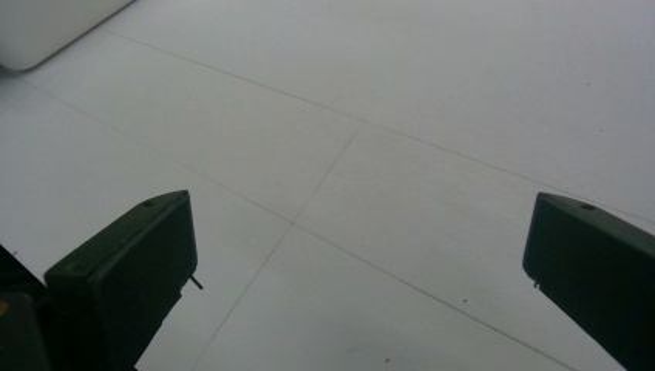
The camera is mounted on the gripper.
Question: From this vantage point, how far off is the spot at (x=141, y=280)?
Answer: approximately 67 millimetres

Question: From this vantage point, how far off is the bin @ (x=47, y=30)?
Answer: approximately 328 millimetres

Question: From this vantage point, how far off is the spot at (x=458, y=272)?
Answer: approximately 182 millimetres

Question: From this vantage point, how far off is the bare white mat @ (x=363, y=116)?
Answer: approximately 249 millimetres

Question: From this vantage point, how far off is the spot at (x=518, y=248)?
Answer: approximately 185 millimetres

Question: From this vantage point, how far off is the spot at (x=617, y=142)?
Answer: approximately 211 millimetres

